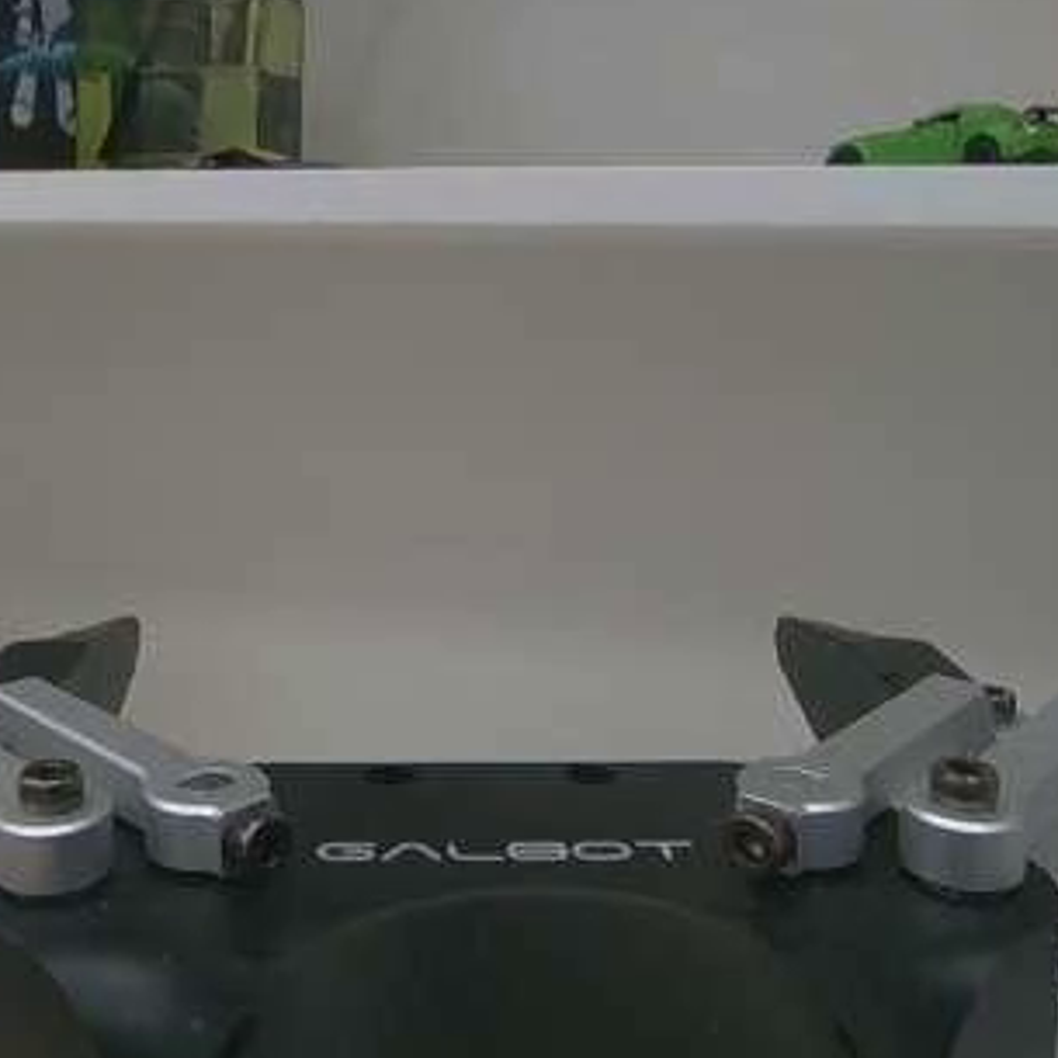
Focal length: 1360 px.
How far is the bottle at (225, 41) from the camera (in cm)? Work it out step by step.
Physical span ≈ 9.6 cm
Edge pixels: (81, 41), (303, 41)
Span in the image = 303 − 81 = 222 px
Distance from the camera = focal length × physical span / span in the image = 1360 × 9.6 / 222 = 58.8 cm
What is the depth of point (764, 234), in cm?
46.9
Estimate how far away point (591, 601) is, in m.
0.66
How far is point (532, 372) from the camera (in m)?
0.66
